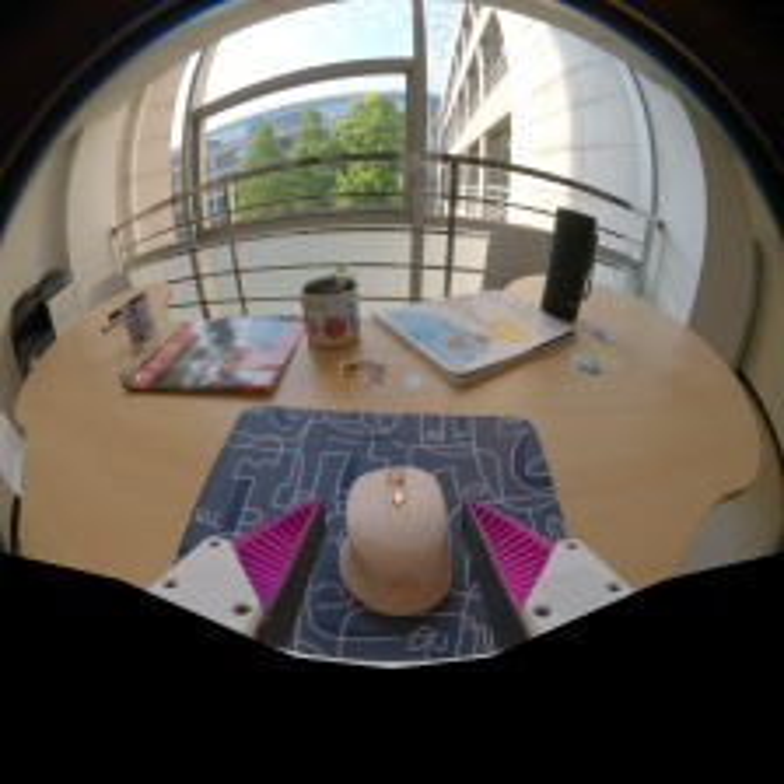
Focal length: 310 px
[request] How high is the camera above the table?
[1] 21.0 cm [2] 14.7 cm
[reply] 1
